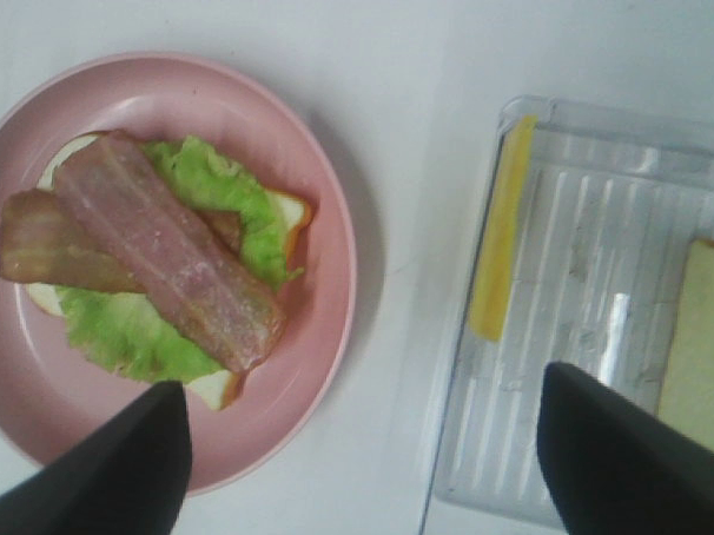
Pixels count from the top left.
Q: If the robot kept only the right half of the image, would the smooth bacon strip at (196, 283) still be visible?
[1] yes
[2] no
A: [2] no
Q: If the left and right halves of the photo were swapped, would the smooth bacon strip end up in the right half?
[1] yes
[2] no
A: [1] yes
